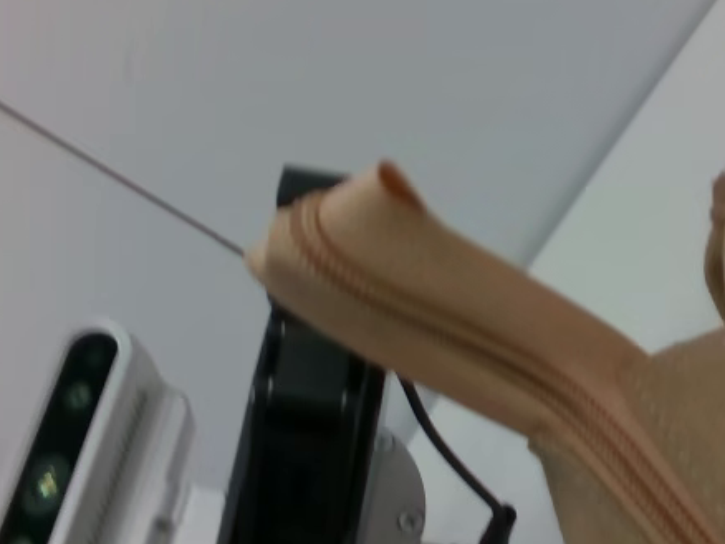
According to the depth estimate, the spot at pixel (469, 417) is 71.5 cm from the camera.
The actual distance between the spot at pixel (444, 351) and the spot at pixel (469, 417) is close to 58.2 cm.
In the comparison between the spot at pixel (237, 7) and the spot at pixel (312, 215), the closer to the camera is the spot at pixel (312, 215).
